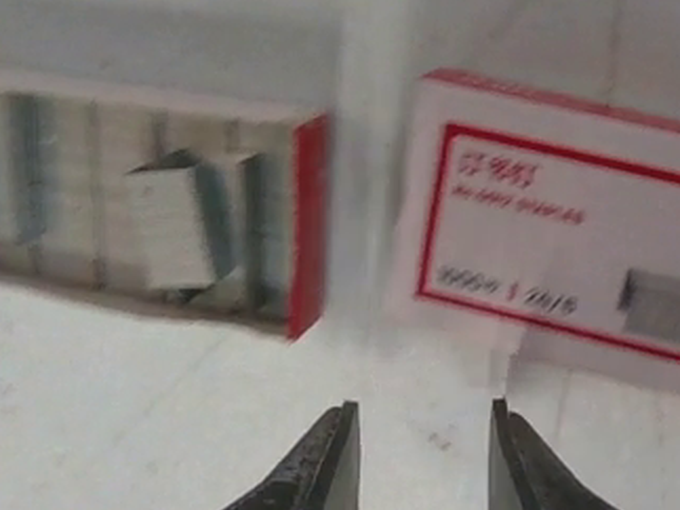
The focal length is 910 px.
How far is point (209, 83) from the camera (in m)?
0.148
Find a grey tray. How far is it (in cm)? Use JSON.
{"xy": [121, 201], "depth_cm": 15.1}
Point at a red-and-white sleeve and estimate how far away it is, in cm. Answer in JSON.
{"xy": [657, 243], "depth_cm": 12.4}
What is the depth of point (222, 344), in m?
0.167
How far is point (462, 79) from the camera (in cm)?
13.0
